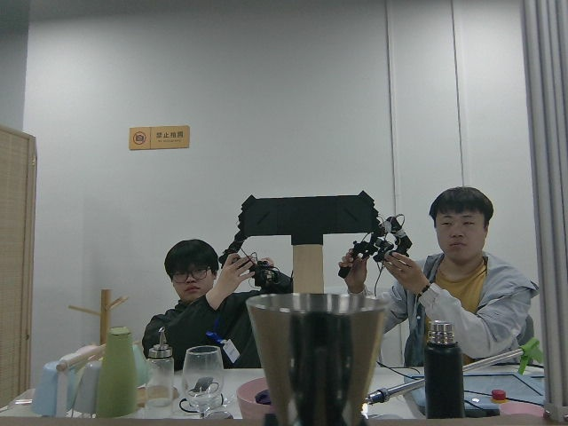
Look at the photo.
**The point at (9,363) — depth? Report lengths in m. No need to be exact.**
1.7 m

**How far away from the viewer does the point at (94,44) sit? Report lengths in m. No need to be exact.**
2.8 m

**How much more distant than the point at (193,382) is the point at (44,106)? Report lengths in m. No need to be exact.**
2.0 m

